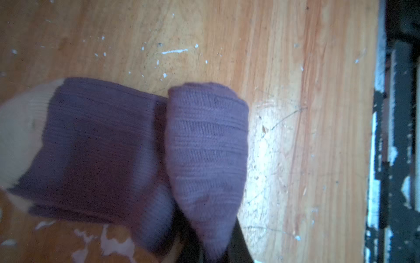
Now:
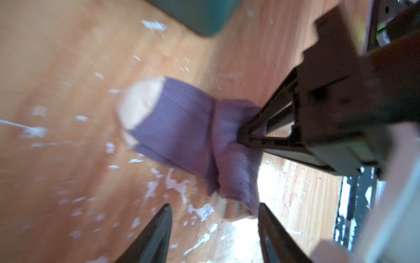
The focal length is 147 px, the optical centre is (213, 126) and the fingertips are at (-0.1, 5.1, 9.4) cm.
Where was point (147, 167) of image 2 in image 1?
[66, 229]
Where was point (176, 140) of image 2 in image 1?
[103, 181]
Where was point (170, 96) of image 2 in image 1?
[78, 110]
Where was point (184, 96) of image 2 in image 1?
[102, 106]
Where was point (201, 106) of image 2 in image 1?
[135, 115]
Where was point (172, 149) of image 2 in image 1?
[97, 198]
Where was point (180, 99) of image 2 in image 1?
[96, 111]
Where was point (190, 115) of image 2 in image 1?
[118, 135]
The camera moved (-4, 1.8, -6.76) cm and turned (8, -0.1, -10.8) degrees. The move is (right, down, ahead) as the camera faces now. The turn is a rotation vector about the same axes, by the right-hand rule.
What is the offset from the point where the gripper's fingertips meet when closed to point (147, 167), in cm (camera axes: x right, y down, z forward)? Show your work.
In image 1: (66, 229)
Lens distortion: small
Without the rotation = (66, 229) rotated by (-8, 0.1, 10.8) degrees = (31, 229)
Disparity in x = 31 - 147 = -116 px
Pixels from centre = 31 - 213 = -182 px
Depth = (focal length * move right - pixels from centre * move ahead) / disparity = (147 * (-4) - (-182) * (-6.76)) / (-116) = (-588 - 1230.32) / (-116) = -1818.32 / (-116) = 15.7 cm
Right of the camera ≈ -7.0 cm
Down from the camera ≈ 4.0 cm
From the fingertips = (right, down, depth) - fingertips = (-7.0, 4.0, 15.7) - (-0.1, 5.1, 9.4) = (-6.9, -1.1, 6.3) cm
Between the fingers? no
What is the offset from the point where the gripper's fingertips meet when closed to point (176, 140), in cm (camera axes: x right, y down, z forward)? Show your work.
In image 1: (103, 181)
Lens distortion: small
Without the rotation = (103, 181) rotated by (-8, 0.1, 10.8) degrees = (87, 182)
Disparity in x = 87 - 176 = -89 px
Pixels from centre = 87 - 213 = -126 px
Depth = (focal length * move right - pixels from centre * move ahead) / disparity = (147 * (-4) - (-126) * (-6.76)) / (-89) = (-588 - 851.76) / (-89) = -1439.76 / (-89) = 16.2 cm
Right of the camera ≈ -4.0 cm
Down from the camera ≈ 1.4 cm
From the fingertips = (right, down, depth) - fingertips = (-4.0, 1.4, 16.2) - (-0.1, 5.1, 9.4) = (-3.9, -3.7, 6.8) cm
Between the fingers? no
